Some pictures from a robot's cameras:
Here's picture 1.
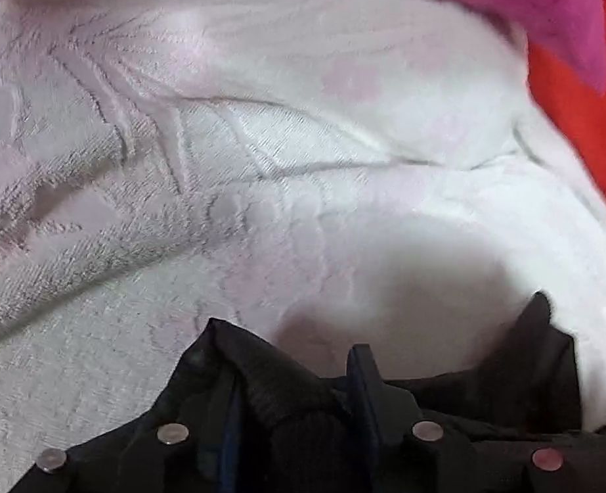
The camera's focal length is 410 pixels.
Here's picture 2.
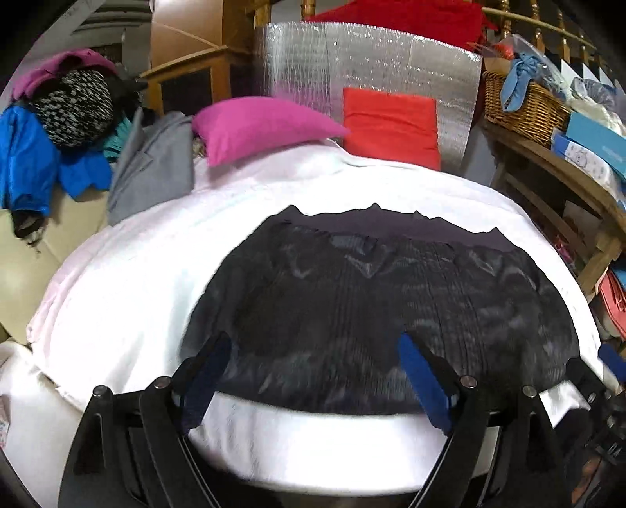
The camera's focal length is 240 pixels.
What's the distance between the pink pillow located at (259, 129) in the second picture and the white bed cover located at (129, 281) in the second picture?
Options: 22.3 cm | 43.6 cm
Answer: 43.6 cm
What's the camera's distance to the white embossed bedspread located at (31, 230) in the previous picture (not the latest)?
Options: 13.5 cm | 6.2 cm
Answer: 13.5 cm
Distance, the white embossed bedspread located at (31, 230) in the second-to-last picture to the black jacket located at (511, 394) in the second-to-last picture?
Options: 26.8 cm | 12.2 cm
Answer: 26.8 cm
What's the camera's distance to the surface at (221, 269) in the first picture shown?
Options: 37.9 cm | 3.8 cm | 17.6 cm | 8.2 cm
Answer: 17.6 cm
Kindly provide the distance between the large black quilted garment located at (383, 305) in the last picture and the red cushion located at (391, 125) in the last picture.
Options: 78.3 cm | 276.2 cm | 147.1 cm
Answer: 78.3 cm
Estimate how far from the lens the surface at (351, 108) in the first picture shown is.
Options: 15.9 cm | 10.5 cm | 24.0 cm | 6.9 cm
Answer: 24.0 cm
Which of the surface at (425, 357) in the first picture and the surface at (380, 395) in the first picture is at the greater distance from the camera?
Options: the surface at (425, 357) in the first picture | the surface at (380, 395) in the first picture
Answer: the surface at (425, 357) in the first picture
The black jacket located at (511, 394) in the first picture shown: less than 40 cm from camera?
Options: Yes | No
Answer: Yes
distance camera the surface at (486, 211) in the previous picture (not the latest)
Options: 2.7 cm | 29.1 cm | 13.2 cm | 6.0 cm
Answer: 29.1 cm
